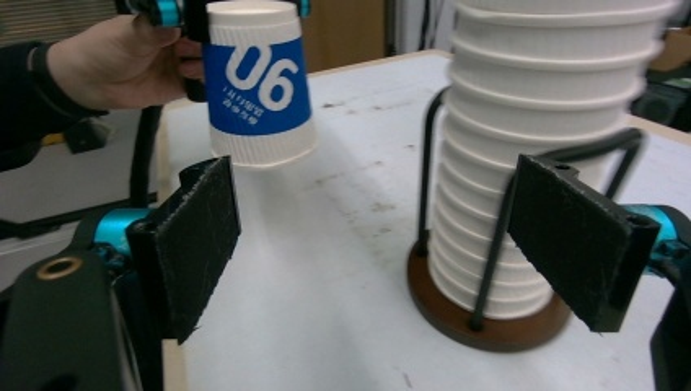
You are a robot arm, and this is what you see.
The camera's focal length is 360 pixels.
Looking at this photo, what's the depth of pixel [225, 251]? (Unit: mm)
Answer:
Around 97 millimeters
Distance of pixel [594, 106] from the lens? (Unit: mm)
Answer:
Around 130 millimeters
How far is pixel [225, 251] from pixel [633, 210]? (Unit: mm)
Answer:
Around 99 millimeters
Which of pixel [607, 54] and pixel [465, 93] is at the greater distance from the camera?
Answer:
Pixel [465, 93]
